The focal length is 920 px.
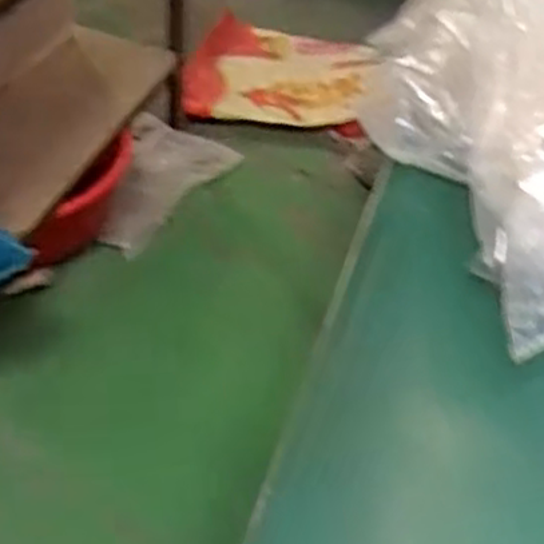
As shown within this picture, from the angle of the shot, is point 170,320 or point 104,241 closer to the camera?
point 170,320

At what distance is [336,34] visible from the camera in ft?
7.434

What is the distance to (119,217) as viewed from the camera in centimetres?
164.8

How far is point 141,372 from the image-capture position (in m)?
1.364

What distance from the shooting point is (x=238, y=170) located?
68.11 inches

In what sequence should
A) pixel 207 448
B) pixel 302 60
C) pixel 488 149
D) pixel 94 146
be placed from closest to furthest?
pixel 488 149 < pixel 207 448 < pixel 94 146 < pixel 302 60

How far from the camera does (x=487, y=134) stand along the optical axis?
615mm

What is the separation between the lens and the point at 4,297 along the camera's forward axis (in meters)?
1.487

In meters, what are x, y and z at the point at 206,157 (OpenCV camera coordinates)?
(-0.125, -0.219, 1.745)

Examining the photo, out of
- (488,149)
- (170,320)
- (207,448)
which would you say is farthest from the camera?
(170,320)

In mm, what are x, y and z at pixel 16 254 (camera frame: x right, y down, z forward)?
(-343, -23, 1221)

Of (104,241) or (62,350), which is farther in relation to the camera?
(104,241)

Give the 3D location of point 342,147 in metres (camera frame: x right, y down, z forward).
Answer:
(0.135, -0.240, 1.783)

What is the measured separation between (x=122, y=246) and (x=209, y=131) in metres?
0.334

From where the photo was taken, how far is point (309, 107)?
1.884 m

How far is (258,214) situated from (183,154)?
0.199 meters

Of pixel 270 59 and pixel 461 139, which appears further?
pixel 270 59

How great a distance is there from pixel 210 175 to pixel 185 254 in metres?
0.208

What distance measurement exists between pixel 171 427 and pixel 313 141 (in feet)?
2.375

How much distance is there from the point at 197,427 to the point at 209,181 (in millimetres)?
556

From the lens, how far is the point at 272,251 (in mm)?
1551

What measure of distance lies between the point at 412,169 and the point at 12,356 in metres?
0.890

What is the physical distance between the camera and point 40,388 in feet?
4.411
